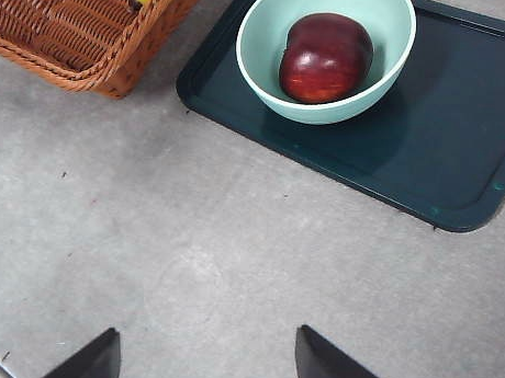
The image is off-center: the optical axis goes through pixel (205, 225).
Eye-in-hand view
Output the position of the dark maroon plum minus the position of the fingertips, along camera axes x right, y down, z forward, in inches.
(3.1, -5.7, 8.4)

